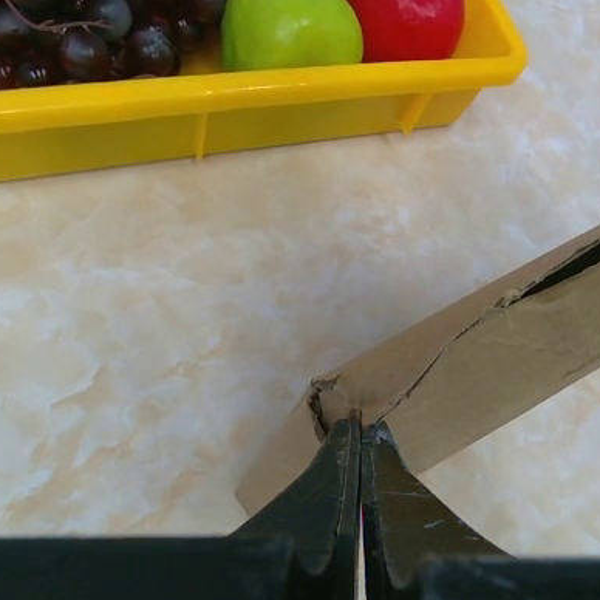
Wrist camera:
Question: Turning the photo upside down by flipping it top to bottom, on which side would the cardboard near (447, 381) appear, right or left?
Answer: right

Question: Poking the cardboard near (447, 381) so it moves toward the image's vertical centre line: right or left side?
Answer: right

